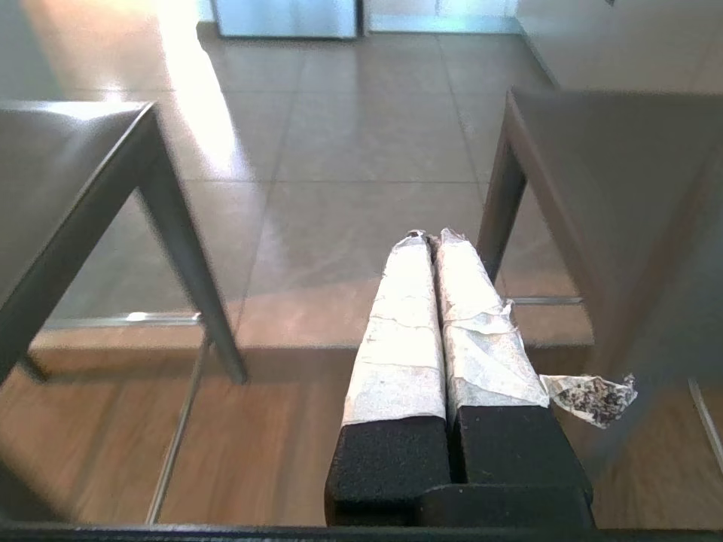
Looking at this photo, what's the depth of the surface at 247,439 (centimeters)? 90.0 centimeters
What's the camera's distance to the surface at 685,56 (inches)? 40.1 inches
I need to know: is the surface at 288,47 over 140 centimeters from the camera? Yes
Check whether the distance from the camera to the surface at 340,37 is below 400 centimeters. Yes
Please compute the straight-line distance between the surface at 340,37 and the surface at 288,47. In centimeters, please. 24.4 centimeters
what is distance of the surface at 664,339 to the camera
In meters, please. 0.300 meters
